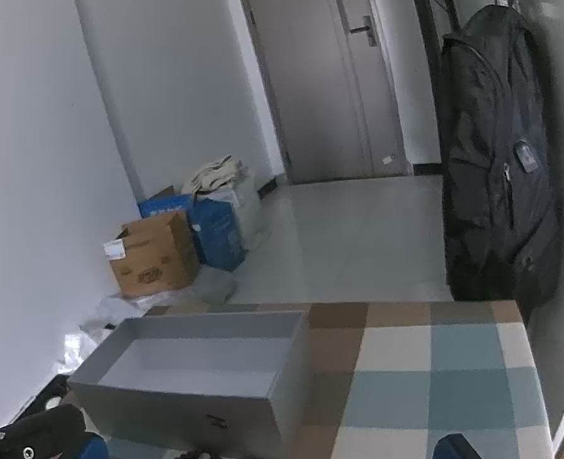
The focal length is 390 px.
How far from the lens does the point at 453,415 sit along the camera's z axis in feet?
0.75

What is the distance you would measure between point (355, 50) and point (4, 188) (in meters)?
2.12

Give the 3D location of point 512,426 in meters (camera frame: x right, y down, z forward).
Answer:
(0.159, 0.122, 0.204)

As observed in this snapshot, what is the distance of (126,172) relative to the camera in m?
1.48

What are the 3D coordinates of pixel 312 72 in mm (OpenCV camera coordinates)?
(202, -1065, 2454)

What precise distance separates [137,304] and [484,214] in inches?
43.03

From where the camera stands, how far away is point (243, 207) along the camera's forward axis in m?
1.70

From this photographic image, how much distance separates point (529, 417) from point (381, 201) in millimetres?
1953

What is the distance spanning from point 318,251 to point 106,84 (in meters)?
1.12

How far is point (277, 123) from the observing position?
105.27 inches

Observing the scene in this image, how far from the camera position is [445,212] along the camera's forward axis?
22.09 inches

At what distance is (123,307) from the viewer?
1.21 m

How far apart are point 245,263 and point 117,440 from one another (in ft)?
4.57

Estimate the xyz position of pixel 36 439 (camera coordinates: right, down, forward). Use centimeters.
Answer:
(-9.2, 7.2, 10.7)

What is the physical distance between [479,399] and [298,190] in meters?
2.44

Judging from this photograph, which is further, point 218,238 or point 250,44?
point 250,44

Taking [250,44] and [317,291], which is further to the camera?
[250,44]

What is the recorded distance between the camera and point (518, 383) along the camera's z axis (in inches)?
9.40

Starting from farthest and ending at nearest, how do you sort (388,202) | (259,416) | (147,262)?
1. (388,202)
2. (147,262)
3. (259,416)

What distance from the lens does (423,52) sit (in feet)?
7.07

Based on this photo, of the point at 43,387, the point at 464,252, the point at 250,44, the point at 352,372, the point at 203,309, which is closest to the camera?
the point at 352,372

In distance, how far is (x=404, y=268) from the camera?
52.66 inches

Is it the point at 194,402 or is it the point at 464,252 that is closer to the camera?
the point at 194,402
